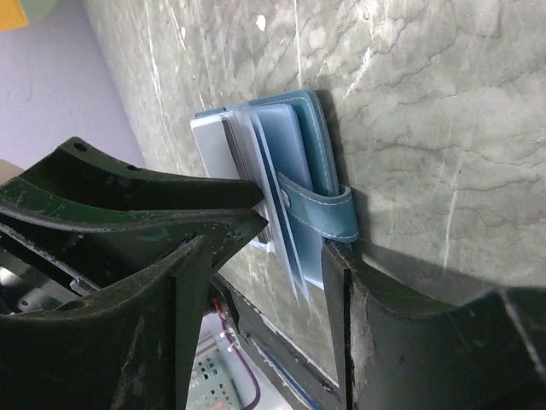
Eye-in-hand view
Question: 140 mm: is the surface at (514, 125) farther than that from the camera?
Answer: No

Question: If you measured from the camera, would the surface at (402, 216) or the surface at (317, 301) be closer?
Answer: surface at (402, 216)

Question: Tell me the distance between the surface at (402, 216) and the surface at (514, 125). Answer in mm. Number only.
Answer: 49

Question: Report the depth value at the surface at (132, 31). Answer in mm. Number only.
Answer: 368

